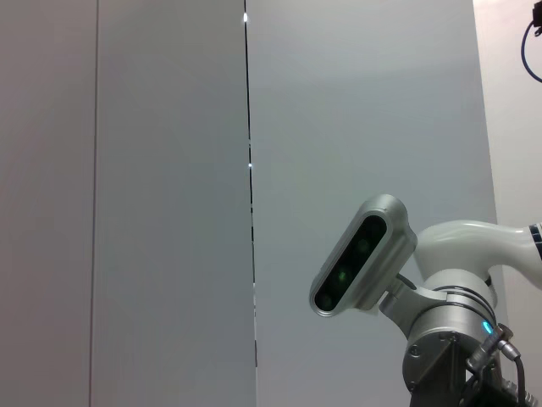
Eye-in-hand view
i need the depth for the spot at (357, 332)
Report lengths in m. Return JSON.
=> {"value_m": 0.841}
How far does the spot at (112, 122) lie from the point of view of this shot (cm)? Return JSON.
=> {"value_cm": 61.5}
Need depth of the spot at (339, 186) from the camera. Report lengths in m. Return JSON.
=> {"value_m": 0.895}
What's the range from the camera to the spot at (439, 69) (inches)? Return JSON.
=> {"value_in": 34.1}
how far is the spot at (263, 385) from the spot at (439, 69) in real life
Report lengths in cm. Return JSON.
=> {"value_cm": 60.8}
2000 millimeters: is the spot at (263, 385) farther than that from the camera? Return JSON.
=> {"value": false}
